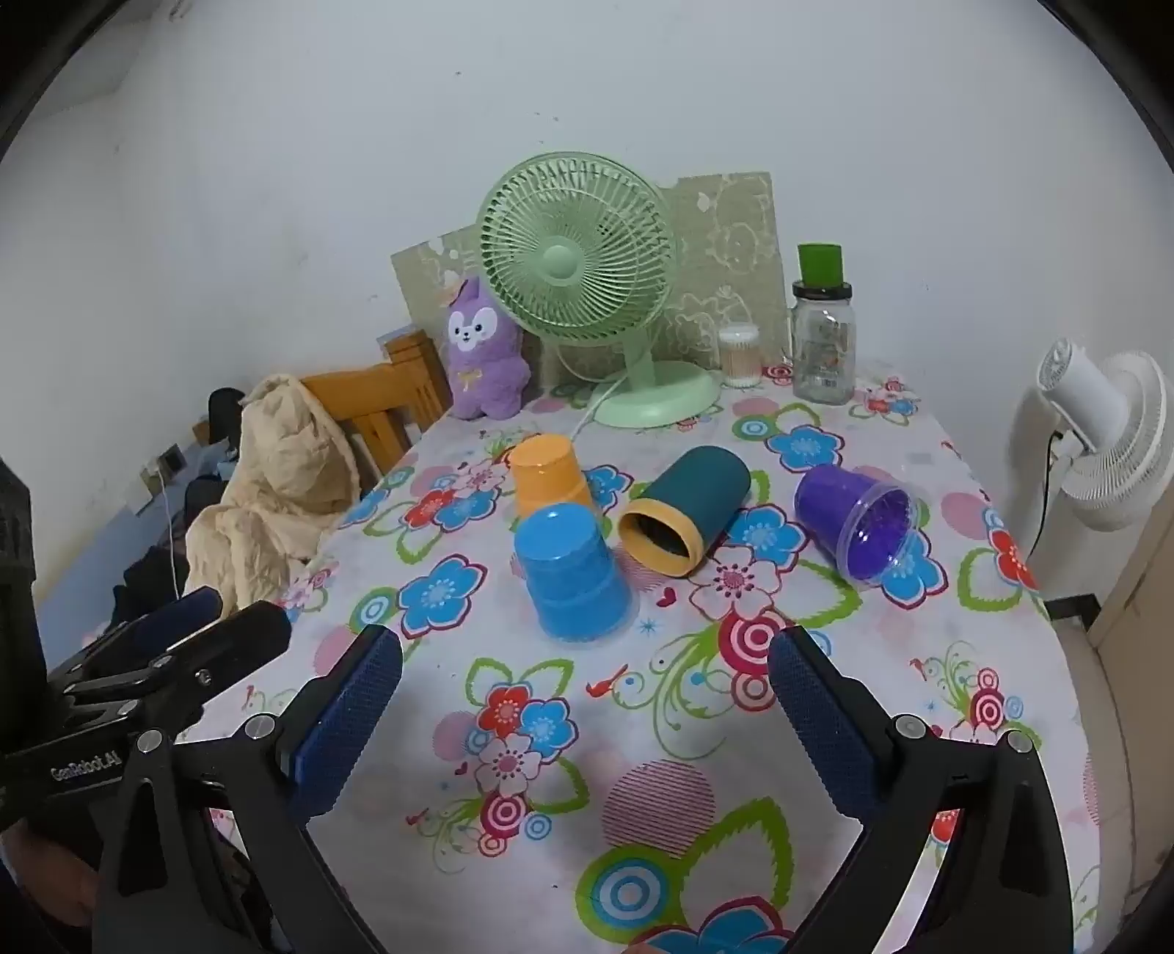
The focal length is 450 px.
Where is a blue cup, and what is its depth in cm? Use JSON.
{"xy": [580, 594], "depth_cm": 27.3}
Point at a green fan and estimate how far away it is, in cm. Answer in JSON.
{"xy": [577, 240], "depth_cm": 37.5}
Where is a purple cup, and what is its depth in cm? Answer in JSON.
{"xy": [878, 528], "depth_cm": 28.1}
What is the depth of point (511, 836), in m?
0.196
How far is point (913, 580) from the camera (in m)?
0.259
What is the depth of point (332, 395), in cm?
79.4
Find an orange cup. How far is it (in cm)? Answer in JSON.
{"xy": [548, 475], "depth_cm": 35.2}
